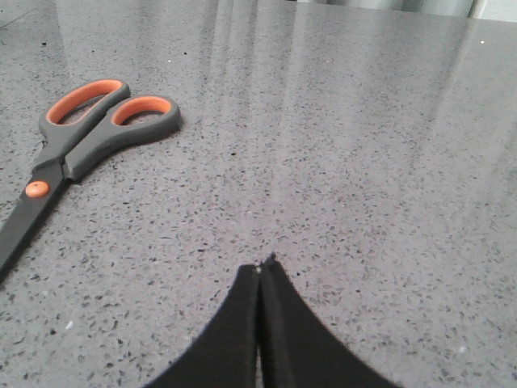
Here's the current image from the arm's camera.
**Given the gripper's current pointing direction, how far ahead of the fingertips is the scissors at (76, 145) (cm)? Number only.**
11.8

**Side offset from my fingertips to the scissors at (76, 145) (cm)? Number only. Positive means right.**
-10.2

